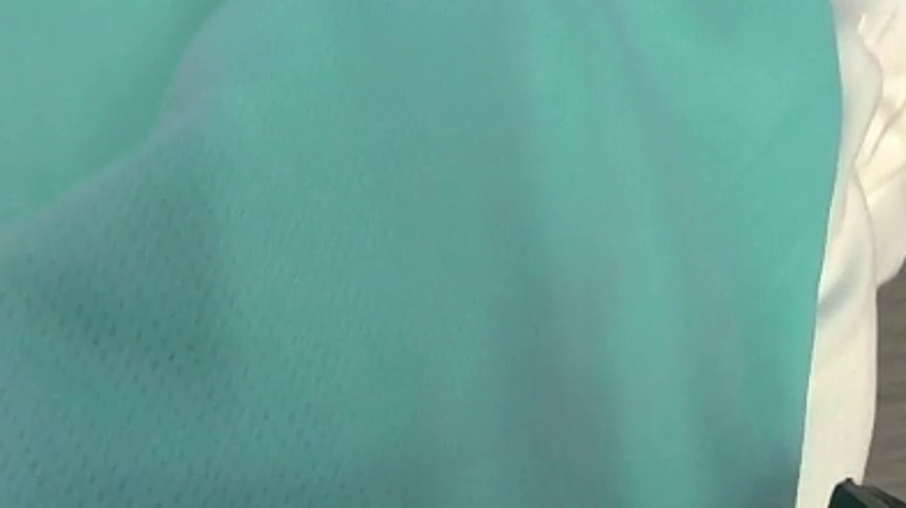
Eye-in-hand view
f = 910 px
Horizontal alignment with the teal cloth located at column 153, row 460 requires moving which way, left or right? Hmm, left.
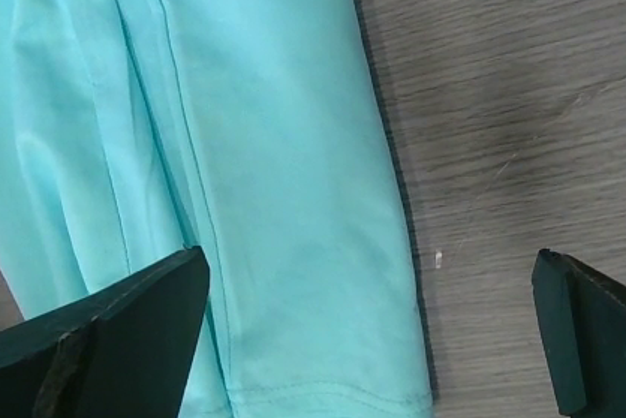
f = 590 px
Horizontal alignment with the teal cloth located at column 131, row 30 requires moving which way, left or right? Hmm, left.
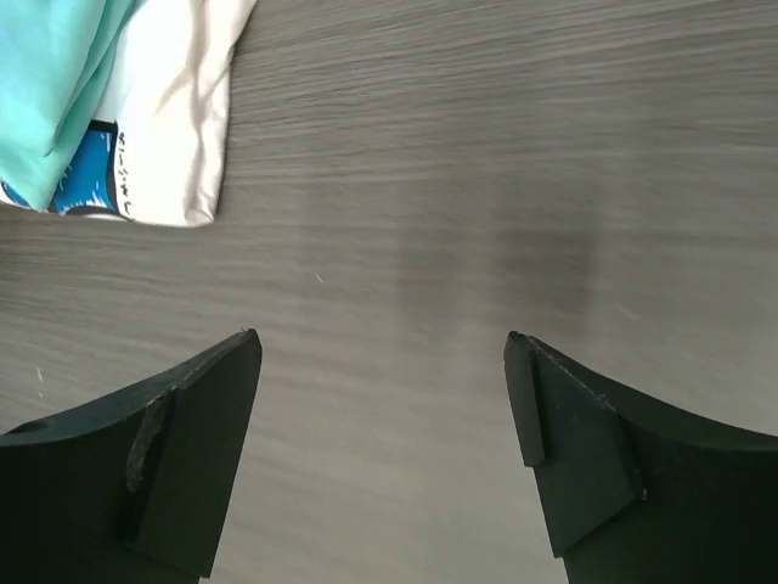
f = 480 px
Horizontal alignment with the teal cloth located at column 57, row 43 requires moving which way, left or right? Hmm, left.
